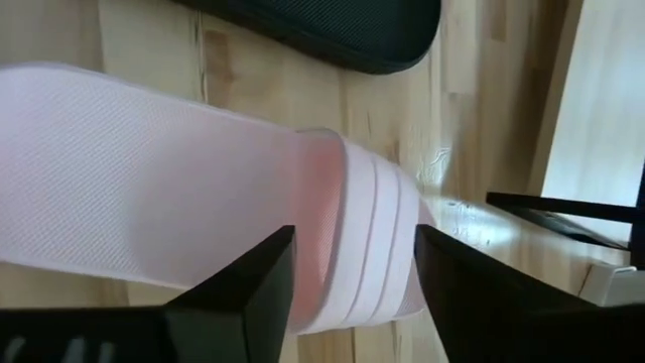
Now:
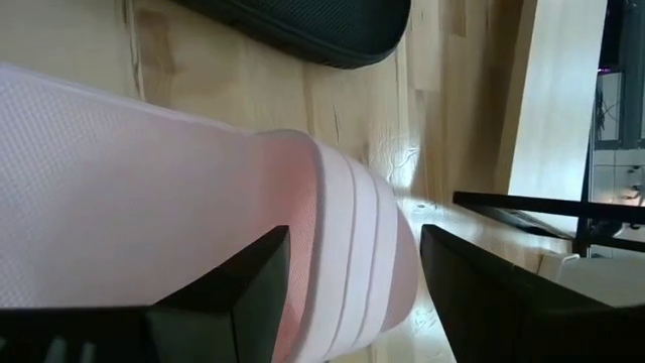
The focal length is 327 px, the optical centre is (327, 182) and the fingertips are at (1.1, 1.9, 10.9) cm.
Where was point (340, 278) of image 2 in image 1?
[356, 267]
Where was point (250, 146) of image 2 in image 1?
[289, 143]
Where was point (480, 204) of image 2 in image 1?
[515, 205]
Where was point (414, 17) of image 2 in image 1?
[449, 24]
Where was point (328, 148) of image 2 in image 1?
[355, 147]
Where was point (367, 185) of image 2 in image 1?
[389, 183]
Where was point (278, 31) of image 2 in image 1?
[317, 45]
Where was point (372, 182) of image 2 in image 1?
[395, 180]
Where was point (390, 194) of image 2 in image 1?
[414, 193]
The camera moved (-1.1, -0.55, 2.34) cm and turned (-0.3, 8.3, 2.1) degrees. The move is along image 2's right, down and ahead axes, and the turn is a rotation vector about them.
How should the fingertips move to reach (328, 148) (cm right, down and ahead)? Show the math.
Same point in image 1: (355, 147)
Lens distortion: small
Without the rotation = (355, 147) rotated by (0.3, -8.3, -2.1) degrees = (306, 145)
Shift in x = 306 - 328 = -22 px
Pixels from centre = 306 - 327 = -21 px
Depth = (focal length * move right - pixels from centre * move ahead) / shift = (327 * (-1.1) - (-21) * 2.34) / (-22) = (-359.7 - (-49.14)) / (-22) = -310.56 / (-22) = 14.1 cm
Right of the camera = (x - centre x) * depth / focal length = (328 - 327) * 14.1 / 327 = 0.0 cm
Down from the camera = (y - centre y) * depth / focal length = (148 - 182) * 14.1 / 327 = -1.5 cm
From the fingertips = (right, down, depth) - fingertips = (0.0, -1.5, 14.1) - (1.1, 1.9, 10.9) = (-1.1, -3.4, 3.2) cm
Between the fingers? no
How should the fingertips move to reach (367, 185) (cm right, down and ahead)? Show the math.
Same point in image 1: (389, 183)
Lens distortion: small
Without the rotation = (389, 183) rotated by (0.3, -8.3, -2.1) degrees = (341, 180)
Shift in x = 341 - 367 = -26 px
Pixels from centre = 341 - 327 = 14 px
Depth = (focal length * move right - pixels from centre * move ahead) / shift = (327 * (-1.1) - 14 * 2.34) / (-26) = (-359.7 - 32.76) / (-26) = -392.46 / (-26) = 15.1 cm
Right of the camera = (x - centre x) * depth / focal length = (367 - 327) * 15.1 / 327 = 1.8 cm
Down from the camera = (y - centre y) * depth / focal length = (185 - 182) * 15.1 / 327 = 0.1 cm
From the fingertips = (right, down, depth) - fingertips = (1.8, 0.1, 15.1) - (1.1, 1.9, 10.9) = (0.7, -1.8, 4.2) cm
Between the fingers? no
